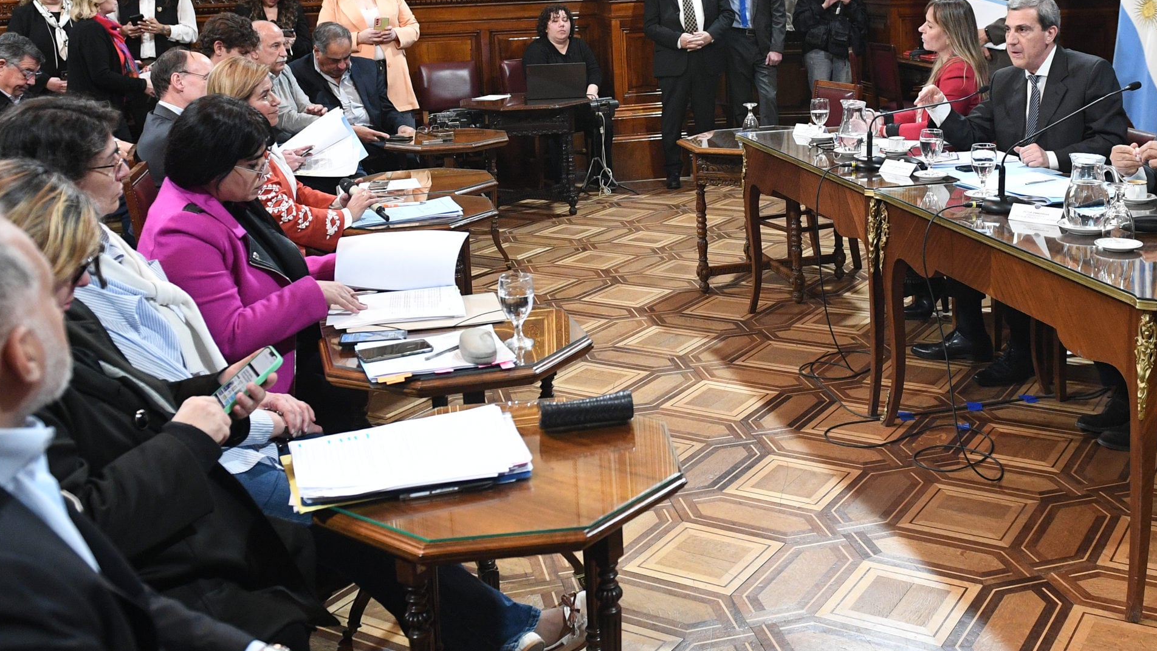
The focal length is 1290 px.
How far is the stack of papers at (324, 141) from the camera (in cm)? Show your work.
Endpoints: (296, 173), (355, 132)
Actual size ≈ 27.1 cm
Size in pixels = √((355 − 296)² + (173 − 132)²) = 72 px
Depth = focal length × actual size ÷ size in pixels = 1290 × 27.1 ÷ 72 = 485.5 cm
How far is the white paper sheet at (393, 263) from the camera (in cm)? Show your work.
Endpoints: (336, 260), (458, 260)
Actual size ≈ 31.3 cm
Size in pixels = 458 − 336 = 122 px
Depth = focal length × actual size ÷ size in pixels = 1290 × 31.3 ÷ 122 = 331.0 cm
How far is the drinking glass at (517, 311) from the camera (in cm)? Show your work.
Endpoints: (513, 268), (521, 357)
Actual size ≈ 19.4 cm
Size in pixels = √((521 − 513)² + (357 − 268)²) = 89 px
Depth = focal length × actual size ÷ size in pixels = 1290 × 19.4 ÷ 89 = 281.2 cm
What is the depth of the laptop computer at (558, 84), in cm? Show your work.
Endpoints: (525, 90), (592, 86)
Actual size ≈ 41.7 cm
Size in pixels = √((592 − 525)² + (90 − 86)²) = 67 px
Depth = focal length × actual size ÷ size in pixels = 1290 × 41.7 ÷ 67 = 802.9 cm
